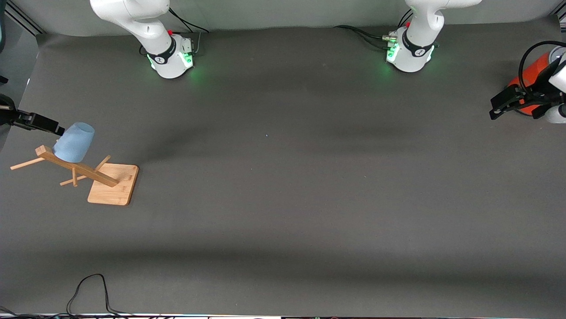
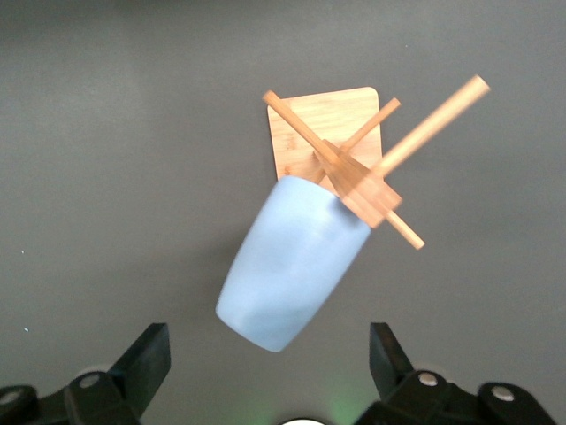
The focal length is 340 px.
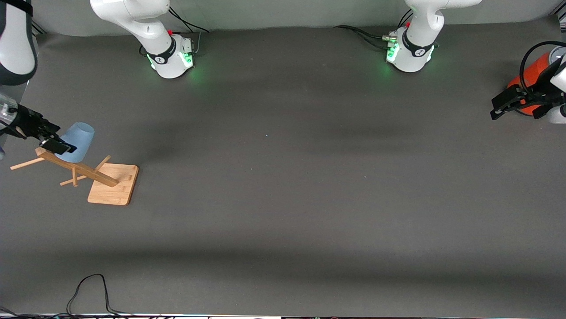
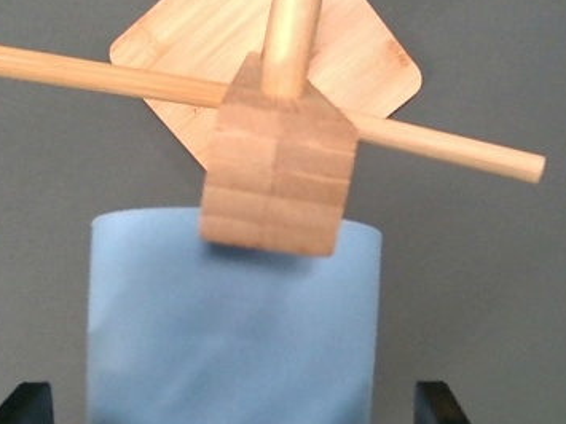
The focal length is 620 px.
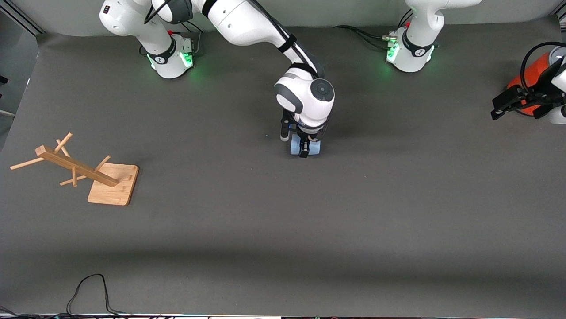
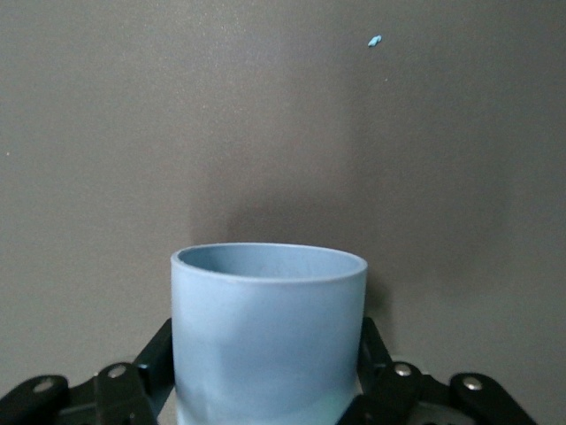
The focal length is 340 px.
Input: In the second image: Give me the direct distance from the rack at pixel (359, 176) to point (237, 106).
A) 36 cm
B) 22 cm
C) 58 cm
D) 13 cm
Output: A
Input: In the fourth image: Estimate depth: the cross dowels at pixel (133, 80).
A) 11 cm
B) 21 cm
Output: B
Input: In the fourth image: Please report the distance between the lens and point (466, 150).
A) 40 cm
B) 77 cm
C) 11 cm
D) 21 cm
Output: D
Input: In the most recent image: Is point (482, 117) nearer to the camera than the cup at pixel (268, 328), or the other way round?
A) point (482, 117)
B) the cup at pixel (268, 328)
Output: B
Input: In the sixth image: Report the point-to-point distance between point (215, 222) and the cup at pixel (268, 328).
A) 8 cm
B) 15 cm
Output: A
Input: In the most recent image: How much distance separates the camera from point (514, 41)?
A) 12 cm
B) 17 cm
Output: B
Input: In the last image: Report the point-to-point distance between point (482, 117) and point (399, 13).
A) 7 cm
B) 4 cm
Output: A
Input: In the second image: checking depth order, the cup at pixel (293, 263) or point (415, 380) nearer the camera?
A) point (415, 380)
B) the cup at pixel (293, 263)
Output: A
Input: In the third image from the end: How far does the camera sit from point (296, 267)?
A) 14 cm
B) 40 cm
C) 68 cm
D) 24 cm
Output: A
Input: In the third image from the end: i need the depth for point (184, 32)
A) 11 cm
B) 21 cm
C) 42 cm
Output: C
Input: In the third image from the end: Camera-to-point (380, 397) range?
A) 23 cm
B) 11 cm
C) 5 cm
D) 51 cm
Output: D
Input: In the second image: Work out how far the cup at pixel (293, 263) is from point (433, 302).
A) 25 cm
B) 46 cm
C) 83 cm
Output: B
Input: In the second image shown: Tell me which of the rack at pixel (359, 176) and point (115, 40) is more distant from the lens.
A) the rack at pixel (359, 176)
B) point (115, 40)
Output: B
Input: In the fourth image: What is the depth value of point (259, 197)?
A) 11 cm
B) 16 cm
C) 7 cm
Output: A
